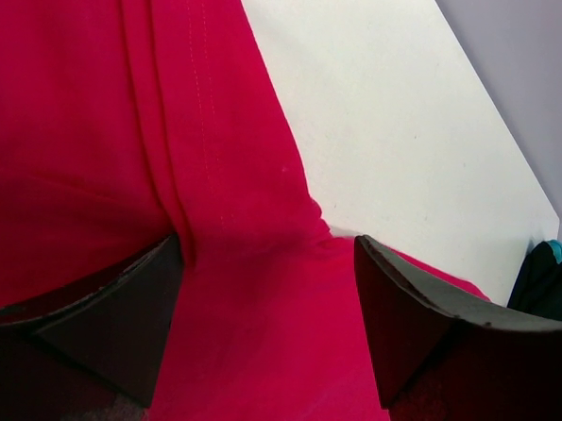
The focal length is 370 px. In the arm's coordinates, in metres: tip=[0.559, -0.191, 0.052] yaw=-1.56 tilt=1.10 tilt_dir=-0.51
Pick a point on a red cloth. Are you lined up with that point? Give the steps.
Red cloth: at (134, 124)
Going straight down, the gripper lands at: (238, 237)
Gap right in the image ≈ -0.044 m
Gap up in the image ≈ 0.044 m
Image right, in the arm's axes = (cos(yaw), sin(yaw)) = (cos(-1.56), sin(-1.56)) = (0.011, -1.000)
Image up, in the arm's axes = (-sin(yaw), cos(yaw)) = (1.000, 0.011)
Move = gap right · image right + gap up · image up = -0.044 · (0.011, -1.000) + 0.044 · (1.000, 0.011) = (0.044, 0.044) m
Goal = tip + move = (0.559, -0.191) + (0.044, 0.044) = (0.603, -0.147) m
Distance to move = √(0.044² + 0.044²) = 0.062 m
Lined up (within 0.02 m)? 0.062 ≥ 0.02, so no
